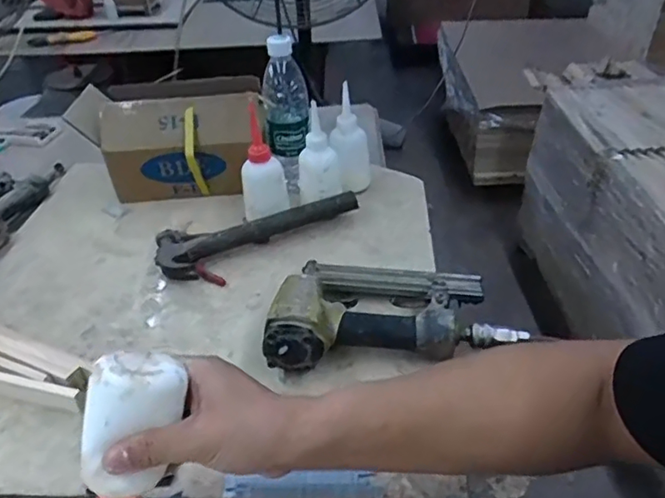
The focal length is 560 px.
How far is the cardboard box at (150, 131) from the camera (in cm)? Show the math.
Edges: (63, 114), (258, 101)
Real size ≈ 30.3 cm
Size in the image = √((258 - 63)² + (114 - 101)²) = 195 px
Depth = focal length × real size / size in the image = 560 × 30.3 / 195 = 87.0 cm
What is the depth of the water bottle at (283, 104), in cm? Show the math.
Edges: (278, 34), (297, 194)
Real size ≈ 23.2 cm
Size in the image = √((297 - 278)² + (194 - 34)²) = 161 px
Depth = focal length × real size / size in the image = 560 × 23.2 / 161 = 80.7 cm
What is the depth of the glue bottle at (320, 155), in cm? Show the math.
Edges: (311, 101), (321, 199)
Real size ≈ 13.6 cm
Size in the image = √((321 - 311)² + (199 - 101)²) = 99 px
Depth = focal length × real size / size in the image = 560 × 13.6 / 99 = 76.9 cm
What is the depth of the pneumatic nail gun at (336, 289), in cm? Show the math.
Edges: (262, 354), (529, 332)
Real size ≈ 29.8 cm
Size in the image = √((529 - 262)² + (354 - 332)²) = 268 px
Depth = focal length × real size / size in the image = 560 × 29.8 / 268 = 62.3 cm
